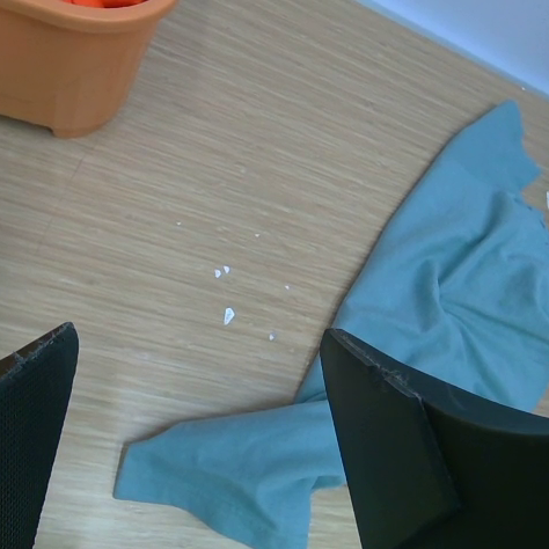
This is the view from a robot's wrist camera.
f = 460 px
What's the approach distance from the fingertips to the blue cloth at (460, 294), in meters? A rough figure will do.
Around 0.22 meters to go.

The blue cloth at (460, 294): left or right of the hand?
Hmm, right.

